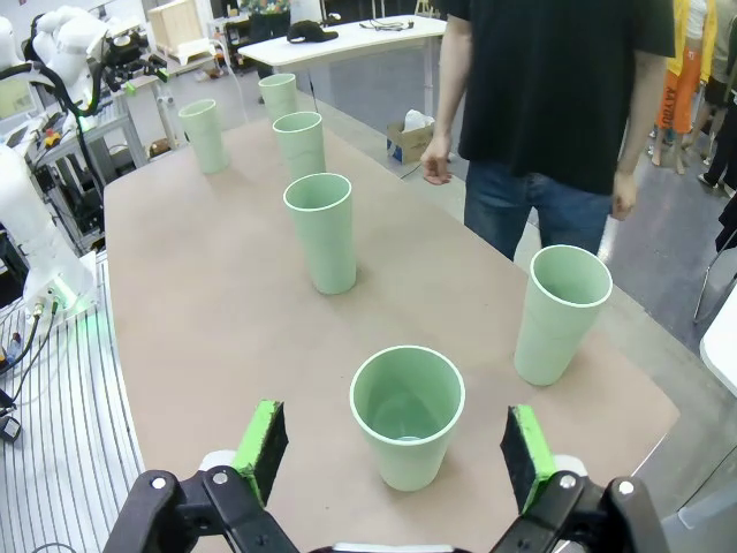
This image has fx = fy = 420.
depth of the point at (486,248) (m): 0.647
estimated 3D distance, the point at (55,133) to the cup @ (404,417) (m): 2.753
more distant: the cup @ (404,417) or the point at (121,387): point at (121,387)
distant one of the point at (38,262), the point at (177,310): point at (38,262)
